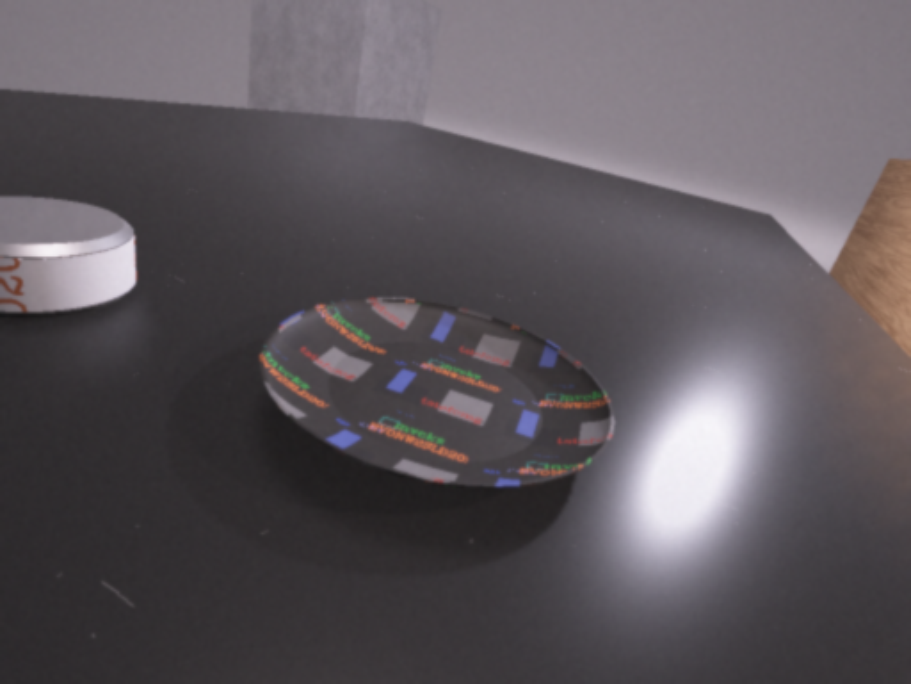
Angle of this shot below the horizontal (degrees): 25°
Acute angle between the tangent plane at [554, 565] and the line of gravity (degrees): 90°
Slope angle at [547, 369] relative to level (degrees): 23°
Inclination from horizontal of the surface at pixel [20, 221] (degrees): 0°
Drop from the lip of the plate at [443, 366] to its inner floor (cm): 1.4 centimeters
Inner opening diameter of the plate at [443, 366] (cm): 15.9 centimeters
